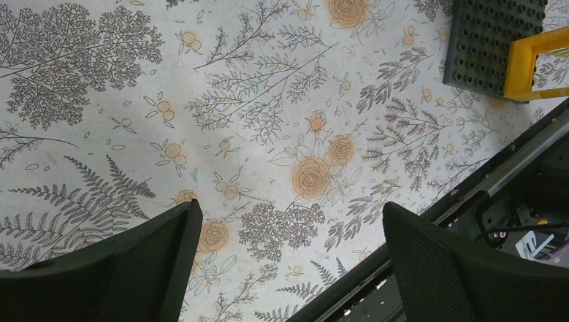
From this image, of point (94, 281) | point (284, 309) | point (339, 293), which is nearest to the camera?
point (94, 281)

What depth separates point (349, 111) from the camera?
1.024ft

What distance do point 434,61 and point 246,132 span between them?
0.728ft

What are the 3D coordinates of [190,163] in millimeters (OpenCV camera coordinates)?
(-80, 2, 271)

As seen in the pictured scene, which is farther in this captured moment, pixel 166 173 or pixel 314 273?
pixel 314 273

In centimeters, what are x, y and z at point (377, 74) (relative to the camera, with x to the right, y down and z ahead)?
(9.5, -8.9, 31.9)

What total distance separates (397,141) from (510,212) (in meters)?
0.185

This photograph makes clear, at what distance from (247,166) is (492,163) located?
31.5 centimetres

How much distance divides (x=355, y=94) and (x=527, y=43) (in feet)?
0.709

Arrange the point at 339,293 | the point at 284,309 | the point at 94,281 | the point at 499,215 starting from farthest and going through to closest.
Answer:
the point at 499,215 > the point at 339,293 > the point at 284,309 > the point at 94,281

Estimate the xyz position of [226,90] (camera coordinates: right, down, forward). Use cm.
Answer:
(-5.1, -6.2, 27.6)

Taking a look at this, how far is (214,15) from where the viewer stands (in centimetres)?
26.9

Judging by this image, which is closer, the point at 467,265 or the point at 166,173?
the point at 467,265

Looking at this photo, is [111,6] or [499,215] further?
[499,215]

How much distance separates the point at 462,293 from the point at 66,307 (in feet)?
0.292

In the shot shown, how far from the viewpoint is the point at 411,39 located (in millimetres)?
328

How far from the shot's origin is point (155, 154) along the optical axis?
0.861 ft

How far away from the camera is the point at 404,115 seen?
332 millimetres

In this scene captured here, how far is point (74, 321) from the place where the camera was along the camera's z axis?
6.6cm

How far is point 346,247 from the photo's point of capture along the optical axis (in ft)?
1.056

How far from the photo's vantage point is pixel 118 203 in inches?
10.11

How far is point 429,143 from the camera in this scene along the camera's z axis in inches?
13.55

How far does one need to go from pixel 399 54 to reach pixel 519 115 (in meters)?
0.193
